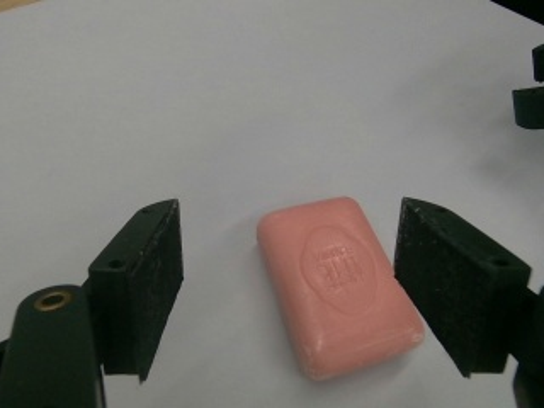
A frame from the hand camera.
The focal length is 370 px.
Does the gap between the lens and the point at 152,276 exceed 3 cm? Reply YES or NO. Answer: YES.
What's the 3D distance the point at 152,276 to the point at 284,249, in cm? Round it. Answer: 10
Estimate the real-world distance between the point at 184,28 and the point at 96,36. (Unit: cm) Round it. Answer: 7
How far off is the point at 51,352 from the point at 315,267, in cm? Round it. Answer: 12
